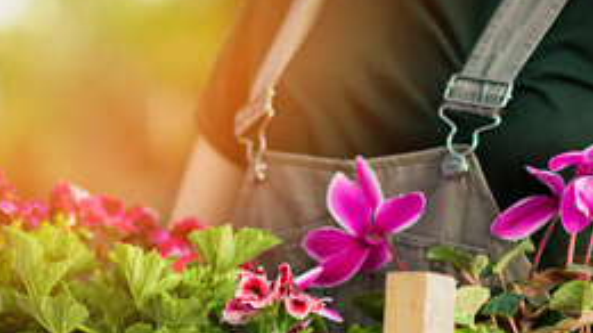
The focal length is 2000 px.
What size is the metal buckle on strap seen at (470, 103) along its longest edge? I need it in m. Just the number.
0.085
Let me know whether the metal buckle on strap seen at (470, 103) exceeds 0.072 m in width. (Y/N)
N.
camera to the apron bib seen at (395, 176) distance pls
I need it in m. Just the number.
1.665
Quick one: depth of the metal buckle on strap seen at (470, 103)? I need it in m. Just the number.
1.620
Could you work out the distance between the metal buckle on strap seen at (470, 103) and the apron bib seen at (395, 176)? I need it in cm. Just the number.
9.3
